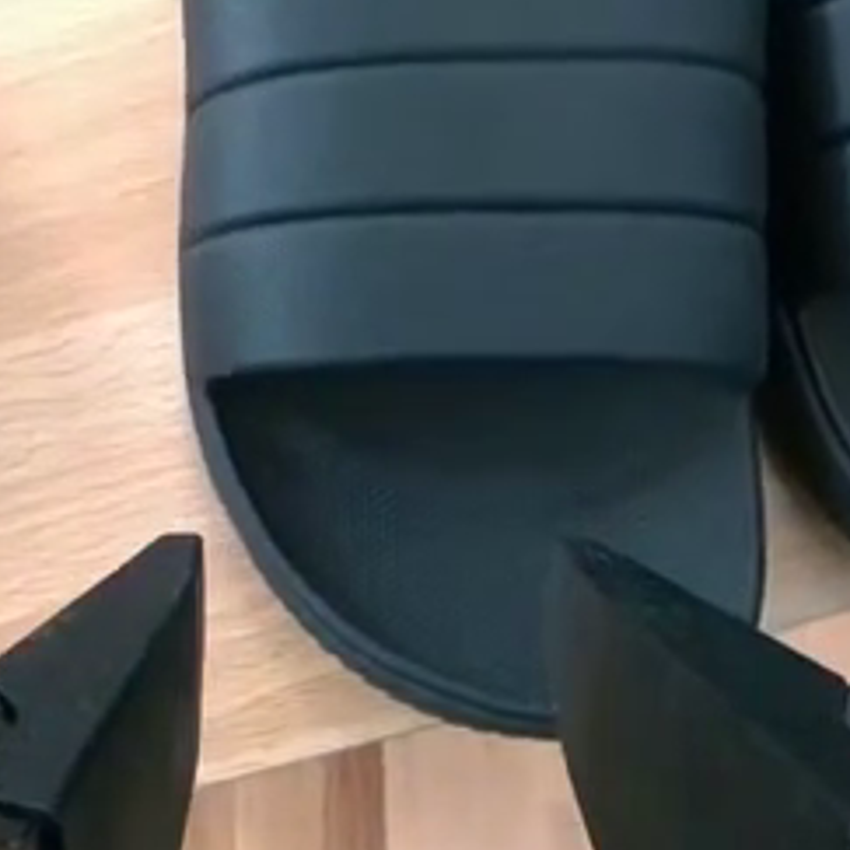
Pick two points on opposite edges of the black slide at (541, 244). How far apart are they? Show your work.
True span ≈ 8.8 cm
Endpoints: (183, 244), (760, 244)
Span in the image = 760 - 183 = 577 px
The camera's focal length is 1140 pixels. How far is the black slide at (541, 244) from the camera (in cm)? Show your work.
Depth = focal length · true span / span in the image = 1140 · 8.8 / 577 = 17.4 cm
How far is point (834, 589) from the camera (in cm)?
19.6
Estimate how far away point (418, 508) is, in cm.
18.4
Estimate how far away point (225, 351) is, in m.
0.178
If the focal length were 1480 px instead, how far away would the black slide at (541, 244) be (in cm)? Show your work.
Depth = focal length · true span / span in the image = 1480 · 8.8 / 577 = 22.6 cm
